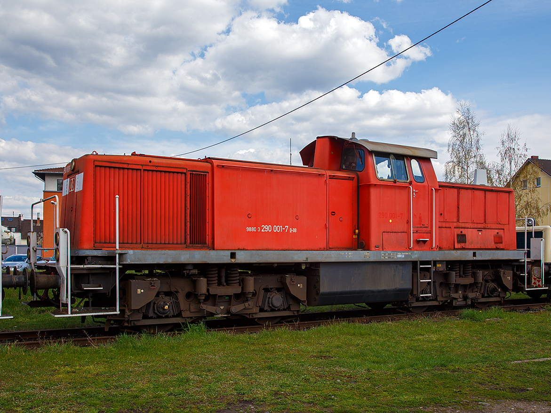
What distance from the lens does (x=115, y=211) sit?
7.65m

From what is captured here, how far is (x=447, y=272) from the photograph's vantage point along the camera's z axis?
1073cm

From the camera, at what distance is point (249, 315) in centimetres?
865

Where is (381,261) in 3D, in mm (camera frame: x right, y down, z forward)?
(2306, 1205, 9629)

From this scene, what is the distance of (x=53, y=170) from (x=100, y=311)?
31440 millimetres

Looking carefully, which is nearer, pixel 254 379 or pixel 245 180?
pixel 254 379

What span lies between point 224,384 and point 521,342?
541 cm

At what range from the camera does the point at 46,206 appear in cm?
3129

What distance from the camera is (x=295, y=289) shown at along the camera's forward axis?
8.89 metres

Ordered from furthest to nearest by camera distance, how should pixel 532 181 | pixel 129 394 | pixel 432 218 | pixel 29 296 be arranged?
pixel 532 181 > pixel 29 296 > pixel 432 218 > pixel 129 394

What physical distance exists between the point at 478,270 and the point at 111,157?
916cm

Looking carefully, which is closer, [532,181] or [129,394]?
[129,394]

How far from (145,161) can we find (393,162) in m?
5.36

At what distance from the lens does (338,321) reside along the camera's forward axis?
9.27 metres

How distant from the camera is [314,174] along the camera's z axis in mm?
9369

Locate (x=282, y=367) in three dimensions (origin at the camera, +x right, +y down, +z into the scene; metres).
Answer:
(0.09, 2.03, 5.59)

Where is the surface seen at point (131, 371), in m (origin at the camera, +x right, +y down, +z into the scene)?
(-1.75, 2.01, 5.36)

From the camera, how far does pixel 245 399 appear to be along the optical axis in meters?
4.39

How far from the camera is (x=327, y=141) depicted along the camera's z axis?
1023cm

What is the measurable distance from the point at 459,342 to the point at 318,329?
2.41 m

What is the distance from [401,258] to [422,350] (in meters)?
3.17

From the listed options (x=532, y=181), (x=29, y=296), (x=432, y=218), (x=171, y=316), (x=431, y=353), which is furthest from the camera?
(x=532, y=181)

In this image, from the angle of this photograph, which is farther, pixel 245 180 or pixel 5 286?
pixel 245 180
